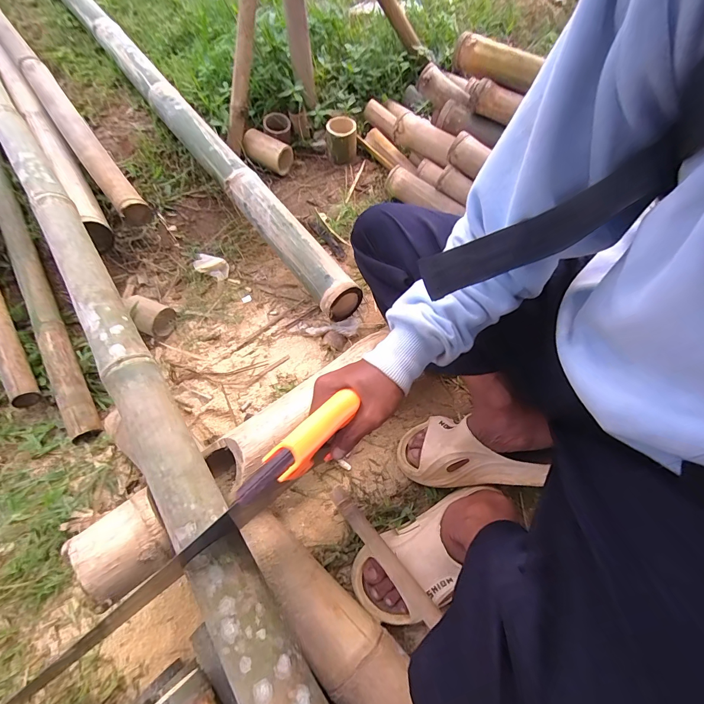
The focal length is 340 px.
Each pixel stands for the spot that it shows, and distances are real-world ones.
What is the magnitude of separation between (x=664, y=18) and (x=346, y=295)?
50.1 centimetres

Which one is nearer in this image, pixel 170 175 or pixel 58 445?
pixel 58 445

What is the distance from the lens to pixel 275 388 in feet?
2.130

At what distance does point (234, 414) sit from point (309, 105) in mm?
902

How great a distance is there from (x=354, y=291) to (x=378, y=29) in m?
0.925

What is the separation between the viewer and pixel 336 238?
84.2 cm

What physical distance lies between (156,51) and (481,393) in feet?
4.421

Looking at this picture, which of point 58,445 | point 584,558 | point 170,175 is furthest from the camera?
point 170,175

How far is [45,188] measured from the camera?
26.00 inches

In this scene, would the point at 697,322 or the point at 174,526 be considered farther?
the point at 174,526

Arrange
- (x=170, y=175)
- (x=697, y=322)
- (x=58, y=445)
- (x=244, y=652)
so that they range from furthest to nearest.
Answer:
(x=170, y=175)
(x=58, y=445)
(x=244, y=652)
(x=697, y=322)

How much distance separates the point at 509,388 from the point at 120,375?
1.737ft

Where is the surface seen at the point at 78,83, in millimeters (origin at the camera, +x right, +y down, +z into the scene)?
(-818, -804, 1023)

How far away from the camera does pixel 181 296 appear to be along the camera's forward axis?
30.76 inches

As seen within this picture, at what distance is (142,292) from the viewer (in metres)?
0.787

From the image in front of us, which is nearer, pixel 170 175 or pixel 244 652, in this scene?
pixel 244 652

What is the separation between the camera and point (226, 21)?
1053 millimetres

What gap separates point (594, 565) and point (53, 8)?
1.992 meters

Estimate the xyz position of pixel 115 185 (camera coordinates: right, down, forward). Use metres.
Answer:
(-0.511, -0.360, 0.739)

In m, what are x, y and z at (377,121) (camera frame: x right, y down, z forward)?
(0.073, -0.665, 0.986)

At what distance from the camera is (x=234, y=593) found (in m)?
0.338

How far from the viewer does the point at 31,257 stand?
735 mm

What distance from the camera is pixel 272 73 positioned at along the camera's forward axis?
89.1cm
